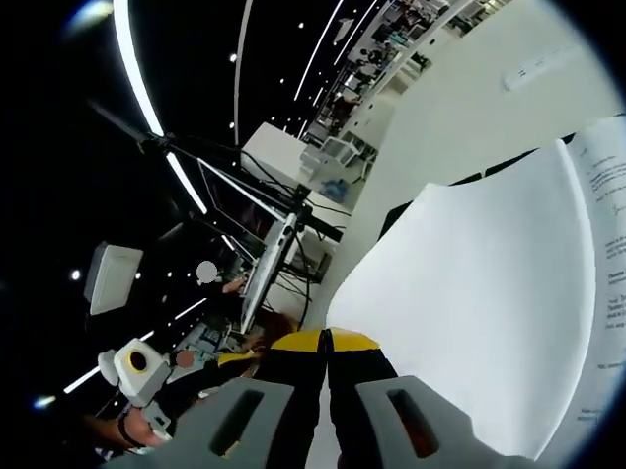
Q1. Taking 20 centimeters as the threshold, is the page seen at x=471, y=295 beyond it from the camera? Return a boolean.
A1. false

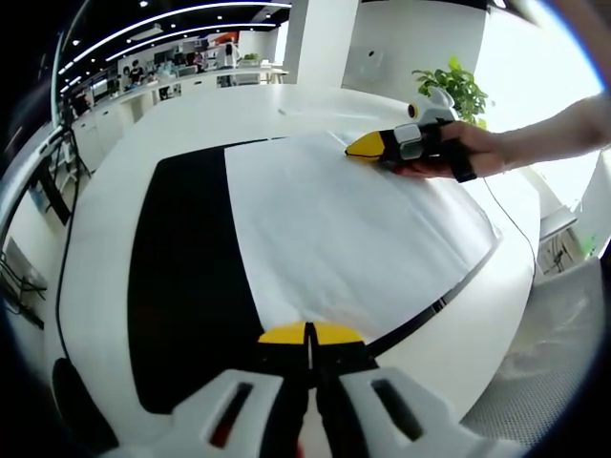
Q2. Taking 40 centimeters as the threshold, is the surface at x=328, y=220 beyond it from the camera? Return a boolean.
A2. false

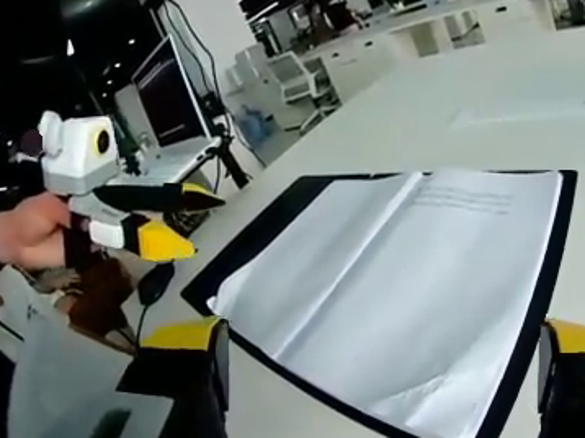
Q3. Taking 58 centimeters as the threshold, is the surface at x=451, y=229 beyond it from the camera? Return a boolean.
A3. false

